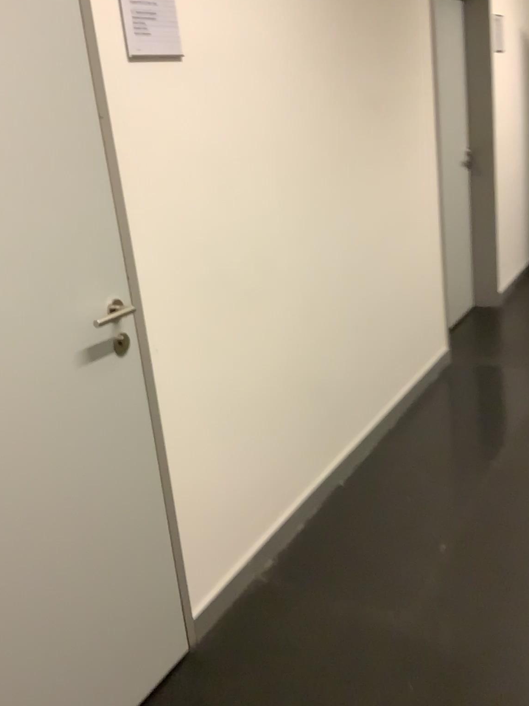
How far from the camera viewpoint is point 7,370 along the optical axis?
1497 millimetres

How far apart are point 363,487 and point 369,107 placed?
1518 mm

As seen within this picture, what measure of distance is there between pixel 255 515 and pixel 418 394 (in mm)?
1382

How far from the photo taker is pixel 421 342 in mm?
3753

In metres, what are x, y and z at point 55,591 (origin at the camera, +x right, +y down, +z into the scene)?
(-0.46, 0.52, 1.66)

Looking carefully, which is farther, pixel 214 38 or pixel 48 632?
pixel 214 38

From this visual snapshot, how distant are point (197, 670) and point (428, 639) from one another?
621 mm

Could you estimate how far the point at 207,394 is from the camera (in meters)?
2.15

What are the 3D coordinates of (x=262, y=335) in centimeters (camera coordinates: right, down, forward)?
(-1, -6, 240)

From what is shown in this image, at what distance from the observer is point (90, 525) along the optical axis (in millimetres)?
1751

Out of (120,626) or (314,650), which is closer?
(120,626)

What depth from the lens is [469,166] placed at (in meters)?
4.53

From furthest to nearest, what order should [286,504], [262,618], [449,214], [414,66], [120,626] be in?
[449,214]
[414,66]
[286,504]
[262,618]
[120,626]

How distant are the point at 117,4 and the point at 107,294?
2.22 ft

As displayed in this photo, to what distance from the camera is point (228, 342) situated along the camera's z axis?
2.23 meters

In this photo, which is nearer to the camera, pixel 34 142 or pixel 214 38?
pixel 34 142

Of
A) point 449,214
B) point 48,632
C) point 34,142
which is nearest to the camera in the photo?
point 34,142

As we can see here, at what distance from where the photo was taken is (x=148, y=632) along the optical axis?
1.97 meters

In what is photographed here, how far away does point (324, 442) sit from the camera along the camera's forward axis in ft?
9.40

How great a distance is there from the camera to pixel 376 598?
2212 millimetres

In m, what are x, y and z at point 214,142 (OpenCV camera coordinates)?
(-0.14, -0.60, 2.08)

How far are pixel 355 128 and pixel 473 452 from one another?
1.36m

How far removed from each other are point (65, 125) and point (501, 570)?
175 cm
